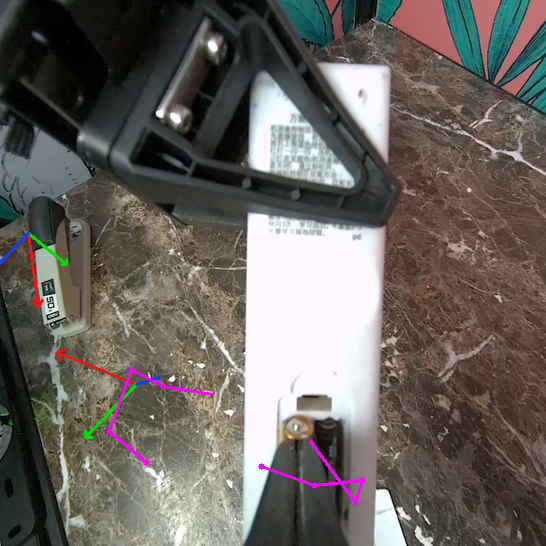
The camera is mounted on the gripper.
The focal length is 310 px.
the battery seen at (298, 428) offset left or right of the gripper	3 mm right.
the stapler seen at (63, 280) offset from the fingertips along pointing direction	241 mm.
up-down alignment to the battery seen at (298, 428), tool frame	5 mm up.
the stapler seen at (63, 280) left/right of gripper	Left.
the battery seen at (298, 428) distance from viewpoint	98 mm.
